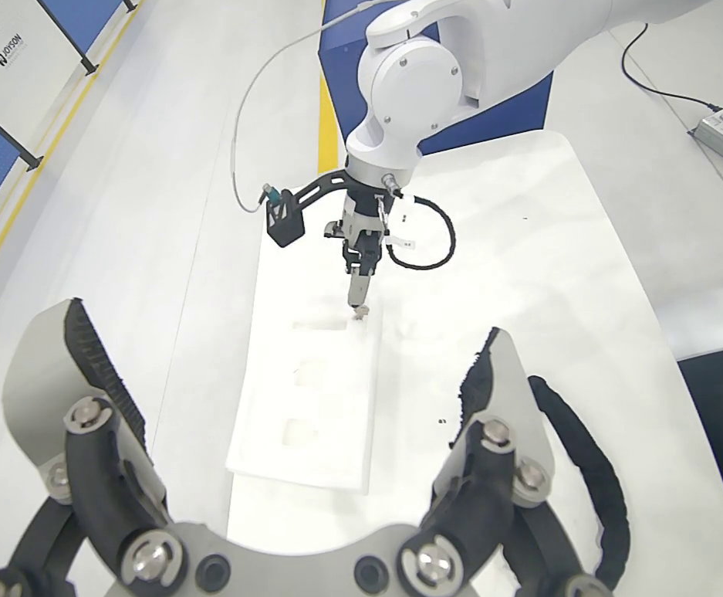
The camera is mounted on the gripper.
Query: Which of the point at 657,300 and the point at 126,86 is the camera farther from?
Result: The point at 126,86
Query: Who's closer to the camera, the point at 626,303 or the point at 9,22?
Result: The point at 626,303
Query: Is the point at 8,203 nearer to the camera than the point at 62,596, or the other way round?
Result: The point at 62,596
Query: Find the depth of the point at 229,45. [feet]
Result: Around 9.0 feet
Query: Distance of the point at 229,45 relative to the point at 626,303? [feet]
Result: Around 10.6 feet
